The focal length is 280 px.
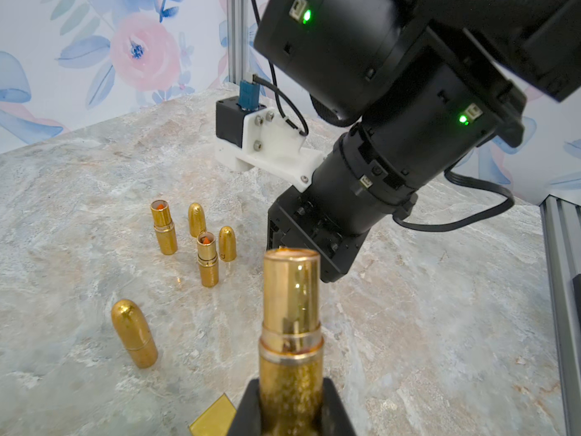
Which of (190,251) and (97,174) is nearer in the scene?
(190,251)

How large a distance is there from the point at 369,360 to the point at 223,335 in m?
0.14

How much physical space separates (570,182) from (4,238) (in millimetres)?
812

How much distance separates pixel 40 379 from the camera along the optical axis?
0.687 ft

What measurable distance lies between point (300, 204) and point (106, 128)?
446mm

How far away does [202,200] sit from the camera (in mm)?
380

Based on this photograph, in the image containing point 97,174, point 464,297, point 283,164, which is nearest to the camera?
point 283,164

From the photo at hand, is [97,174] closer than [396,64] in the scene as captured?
No

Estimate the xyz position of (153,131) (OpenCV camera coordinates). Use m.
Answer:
(-0.239, -0.140, 0.491)

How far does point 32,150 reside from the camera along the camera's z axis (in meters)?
0.41

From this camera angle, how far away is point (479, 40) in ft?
0.44

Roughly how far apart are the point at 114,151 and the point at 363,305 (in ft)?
1.38

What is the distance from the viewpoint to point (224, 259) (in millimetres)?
311

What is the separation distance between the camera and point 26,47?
40.0 cm

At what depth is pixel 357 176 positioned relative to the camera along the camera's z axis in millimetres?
170

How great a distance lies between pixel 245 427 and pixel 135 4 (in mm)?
633

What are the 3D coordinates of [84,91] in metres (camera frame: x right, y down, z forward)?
(-0.346, -0.198, 0.477)

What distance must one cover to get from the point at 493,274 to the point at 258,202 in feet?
1.04

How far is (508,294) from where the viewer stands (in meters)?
0.33

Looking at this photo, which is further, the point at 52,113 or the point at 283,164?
the point at 52,113

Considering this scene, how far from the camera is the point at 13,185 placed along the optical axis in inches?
14.04

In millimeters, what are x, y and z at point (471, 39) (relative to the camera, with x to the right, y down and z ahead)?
(83, -76, 131)

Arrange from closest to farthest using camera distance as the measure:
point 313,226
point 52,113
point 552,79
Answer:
point 552,79 → point 313,226 → point 52,113
